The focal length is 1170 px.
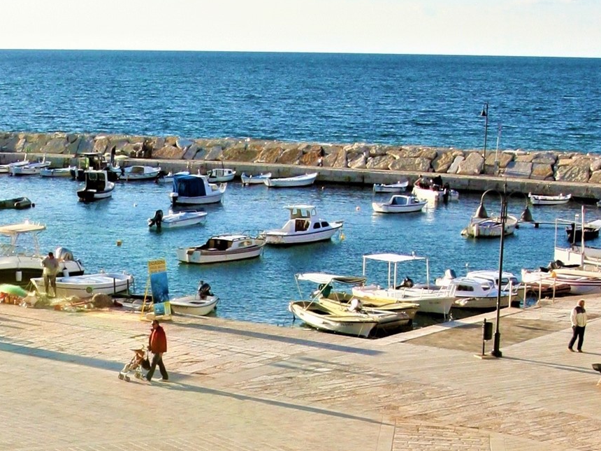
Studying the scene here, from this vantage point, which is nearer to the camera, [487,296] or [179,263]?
[487,296]

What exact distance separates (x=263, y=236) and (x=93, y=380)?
27993mm

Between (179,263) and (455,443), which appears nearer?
(455,443)

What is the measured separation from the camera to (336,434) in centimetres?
1952

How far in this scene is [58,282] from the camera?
3550cm

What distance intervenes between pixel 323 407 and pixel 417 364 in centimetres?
395

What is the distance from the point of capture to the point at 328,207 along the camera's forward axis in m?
64.3

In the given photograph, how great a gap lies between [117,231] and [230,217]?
7372 mm

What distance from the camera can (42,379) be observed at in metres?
22.4

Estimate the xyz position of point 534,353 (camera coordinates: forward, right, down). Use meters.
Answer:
(26.19, 5.12, 2.81)

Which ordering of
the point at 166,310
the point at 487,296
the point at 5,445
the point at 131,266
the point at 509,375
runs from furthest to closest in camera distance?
the point at 131,266 > the point at 487,296 > the point at 166,310 > the point at 509,375 > the point at 5,445

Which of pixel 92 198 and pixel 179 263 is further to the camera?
pixel 92 198

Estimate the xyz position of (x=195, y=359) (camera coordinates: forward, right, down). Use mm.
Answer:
(24677, -2225, 2838)

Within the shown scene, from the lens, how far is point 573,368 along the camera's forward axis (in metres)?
24.7

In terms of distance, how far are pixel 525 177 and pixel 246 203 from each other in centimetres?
1924

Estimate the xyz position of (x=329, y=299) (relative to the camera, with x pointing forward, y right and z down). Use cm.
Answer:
(3516, 86, 221)

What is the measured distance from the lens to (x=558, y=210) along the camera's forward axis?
64.1m

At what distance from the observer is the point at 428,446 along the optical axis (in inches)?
753

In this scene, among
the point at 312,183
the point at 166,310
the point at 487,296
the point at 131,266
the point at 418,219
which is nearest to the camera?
the point at 166,310

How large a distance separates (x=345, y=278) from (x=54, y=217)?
956 inches

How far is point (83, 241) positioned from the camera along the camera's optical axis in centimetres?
5192

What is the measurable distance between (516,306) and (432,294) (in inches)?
125

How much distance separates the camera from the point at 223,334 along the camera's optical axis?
27.4 metres
